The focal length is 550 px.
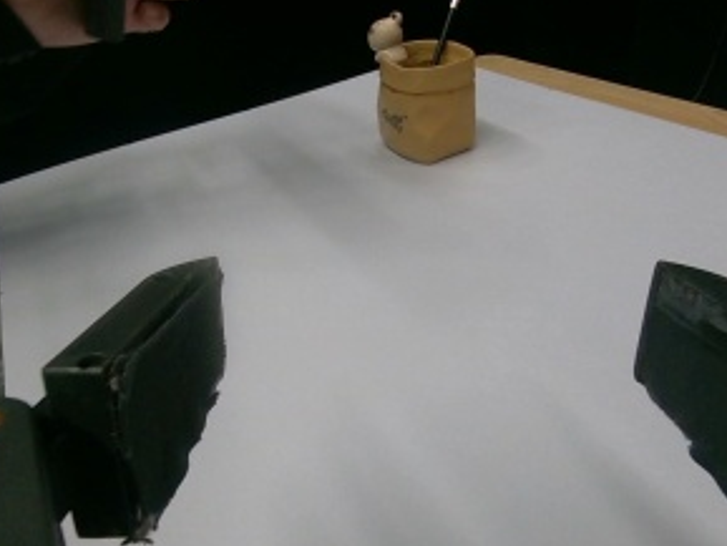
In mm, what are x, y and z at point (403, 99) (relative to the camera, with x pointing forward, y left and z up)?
(410, -31, 131)

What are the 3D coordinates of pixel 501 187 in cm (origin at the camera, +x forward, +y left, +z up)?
(38.8, -9.9, 6.1)

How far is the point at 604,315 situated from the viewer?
0.893 feet

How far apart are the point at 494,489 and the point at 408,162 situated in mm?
292

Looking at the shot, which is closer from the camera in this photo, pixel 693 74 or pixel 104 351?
pixel 104 351

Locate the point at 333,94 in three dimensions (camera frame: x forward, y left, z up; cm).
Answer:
(60.2, 3.3, 19.8)

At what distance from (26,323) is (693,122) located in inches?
21.25

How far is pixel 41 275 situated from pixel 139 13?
187 millimetres

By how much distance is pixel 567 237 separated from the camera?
329mm

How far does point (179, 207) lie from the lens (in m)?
0.43

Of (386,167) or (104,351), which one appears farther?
(386,167)

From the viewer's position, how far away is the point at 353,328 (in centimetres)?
29.0

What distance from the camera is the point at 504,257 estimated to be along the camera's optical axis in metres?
0.32

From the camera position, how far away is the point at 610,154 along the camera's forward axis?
1.339ft

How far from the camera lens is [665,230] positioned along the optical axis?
32.2cm

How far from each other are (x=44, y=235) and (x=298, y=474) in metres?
0.32

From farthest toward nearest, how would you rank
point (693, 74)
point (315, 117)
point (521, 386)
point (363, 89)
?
point (693, 74), point (363, 89), point (315, 117), point (521, 386)

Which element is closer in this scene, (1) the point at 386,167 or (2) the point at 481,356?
(2) the point at 481,356

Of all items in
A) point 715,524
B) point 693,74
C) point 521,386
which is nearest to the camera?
point 715,524

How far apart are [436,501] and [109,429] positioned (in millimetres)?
164

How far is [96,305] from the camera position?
1.106 ft

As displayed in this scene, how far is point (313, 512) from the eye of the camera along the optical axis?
0.684ft

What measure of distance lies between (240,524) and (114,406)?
164mm
